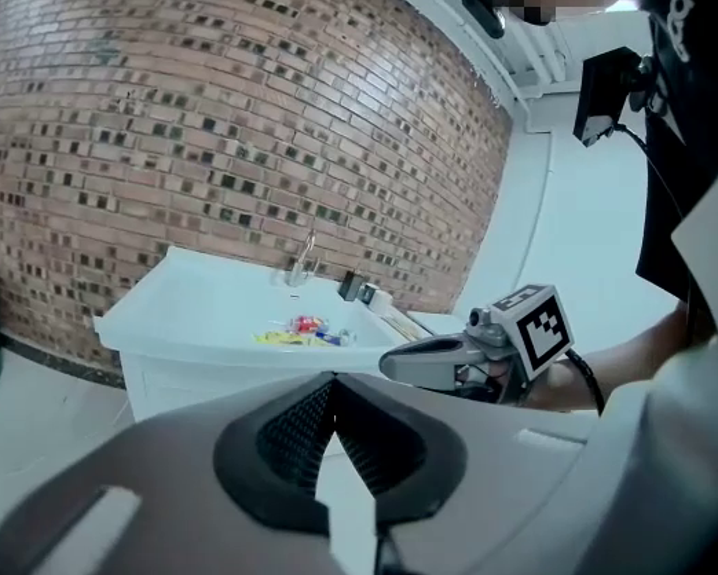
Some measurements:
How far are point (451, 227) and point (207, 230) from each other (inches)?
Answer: 54.4 in.
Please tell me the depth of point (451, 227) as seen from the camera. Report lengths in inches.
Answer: 51.6 in.
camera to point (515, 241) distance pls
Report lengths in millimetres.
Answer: 1343 mm.
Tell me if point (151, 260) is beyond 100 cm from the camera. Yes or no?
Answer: No.
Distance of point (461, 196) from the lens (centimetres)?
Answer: 124.8 cm.
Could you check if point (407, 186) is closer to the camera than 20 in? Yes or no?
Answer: No.
